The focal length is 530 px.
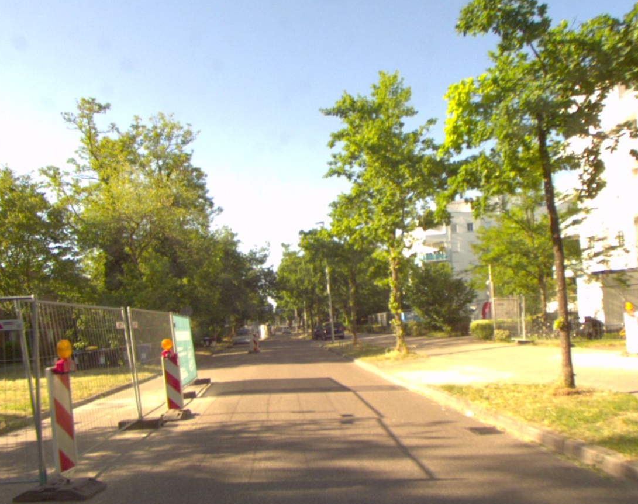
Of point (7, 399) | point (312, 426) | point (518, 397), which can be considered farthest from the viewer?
point (7, 399)

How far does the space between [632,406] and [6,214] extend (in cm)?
2452

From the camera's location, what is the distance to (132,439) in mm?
8101

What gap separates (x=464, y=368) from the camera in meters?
15.2

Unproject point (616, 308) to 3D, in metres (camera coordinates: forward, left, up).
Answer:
(24.28, -13.27, -2.65)

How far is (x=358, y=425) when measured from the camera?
8202 mm

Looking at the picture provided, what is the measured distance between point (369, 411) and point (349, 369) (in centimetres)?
860

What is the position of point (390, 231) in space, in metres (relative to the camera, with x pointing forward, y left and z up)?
(20.38, -2.58, 0.64)

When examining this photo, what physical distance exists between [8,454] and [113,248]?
74.2ft

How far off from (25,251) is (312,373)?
14.9 meters

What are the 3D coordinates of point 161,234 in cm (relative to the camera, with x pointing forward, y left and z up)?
(2948, 882, 84)

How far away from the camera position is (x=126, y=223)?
28.1 metres

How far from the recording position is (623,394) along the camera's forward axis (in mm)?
9055

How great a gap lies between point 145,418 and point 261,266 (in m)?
59.4

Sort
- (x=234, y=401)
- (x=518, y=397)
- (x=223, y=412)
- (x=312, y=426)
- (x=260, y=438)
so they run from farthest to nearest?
1. (x=234, y=401)
2. (x=223, y=412)
3. (x=518, y=397)
4. (x=312, y=426)
5. (x=260, y=438)

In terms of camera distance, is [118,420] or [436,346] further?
[436,346]

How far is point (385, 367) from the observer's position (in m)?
17.5

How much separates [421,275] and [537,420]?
3084 cm

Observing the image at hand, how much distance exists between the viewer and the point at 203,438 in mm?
7718

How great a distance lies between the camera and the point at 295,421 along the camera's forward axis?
8897 millimetres

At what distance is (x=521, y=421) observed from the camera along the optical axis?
289 inches

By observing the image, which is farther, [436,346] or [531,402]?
[436,346]
